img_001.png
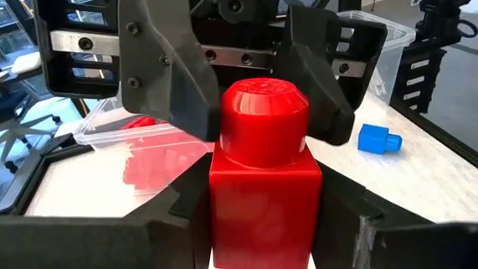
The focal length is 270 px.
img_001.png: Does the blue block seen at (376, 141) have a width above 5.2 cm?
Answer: no
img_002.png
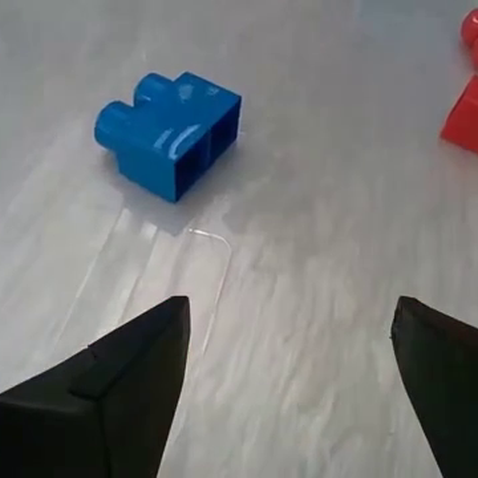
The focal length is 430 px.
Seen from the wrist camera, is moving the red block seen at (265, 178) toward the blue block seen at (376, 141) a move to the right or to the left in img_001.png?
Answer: right
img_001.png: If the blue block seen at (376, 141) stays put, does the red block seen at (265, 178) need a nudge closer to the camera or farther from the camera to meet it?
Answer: farther
